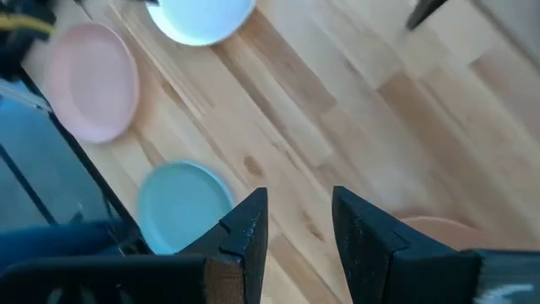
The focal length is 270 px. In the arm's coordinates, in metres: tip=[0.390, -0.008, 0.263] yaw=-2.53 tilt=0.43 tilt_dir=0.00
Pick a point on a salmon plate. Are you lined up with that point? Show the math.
Salmon plate: at (430, 223)
Where the gripper would land: (356, 145)
Offset right in the picture ≈ 0.095 m
Offset up in the picture ≈ -0.095 m
Picture right, in the arm's axes = (cos(yaw), sin(yaw)) = (cos(-2.53), sin(-2.53)) = (-0.819, -0.574)
Picture up, in the arm's axes = (-sin(yaw), cos(yaw)) = (0.574, -0.819)
Move = offset right × picture right + offset up × picture up = 0.095 × (-0.819, -0.574) + (-0.095) × (0.574, -0.819) = (-0.132, 0.023) m
New position = tip + move = (0.390, -0.008) + (-0.132, 0.023) = (0.258, 0.015) m
Length of the move = √((-0.132)² + 0.023²) = 0.134 m
Lined up (within 0.02 m)? 0.134 ≥ 0.02, so no
